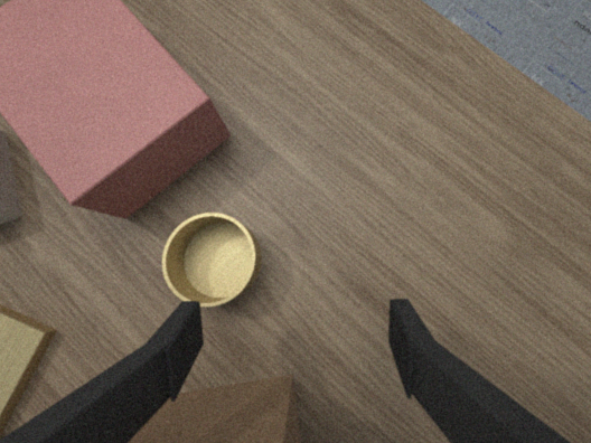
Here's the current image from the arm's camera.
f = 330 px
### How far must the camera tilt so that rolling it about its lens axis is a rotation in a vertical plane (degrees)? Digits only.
82

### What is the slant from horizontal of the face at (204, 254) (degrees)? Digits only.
0

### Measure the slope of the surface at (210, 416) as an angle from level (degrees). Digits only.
90

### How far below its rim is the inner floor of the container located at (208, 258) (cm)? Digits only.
2.8

